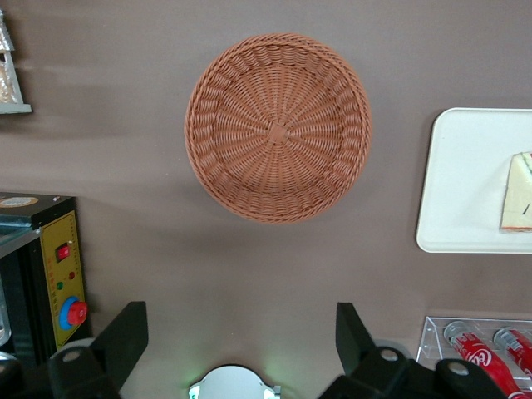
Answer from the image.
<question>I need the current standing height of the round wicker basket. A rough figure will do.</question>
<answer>It stands 0.06 m high.</answer>
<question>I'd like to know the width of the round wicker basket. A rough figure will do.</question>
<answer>Probably around 0.29 m.</answer>
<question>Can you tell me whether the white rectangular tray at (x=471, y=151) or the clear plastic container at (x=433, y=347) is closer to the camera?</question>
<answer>Looks like the white rectangular tray.</answer>
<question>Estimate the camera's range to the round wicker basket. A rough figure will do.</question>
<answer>Its depth is about 0.54 m.</answer>
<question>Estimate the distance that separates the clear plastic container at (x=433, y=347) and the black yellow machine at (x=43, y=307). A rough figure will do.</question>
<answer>Looks like 0.75 m.</answer>
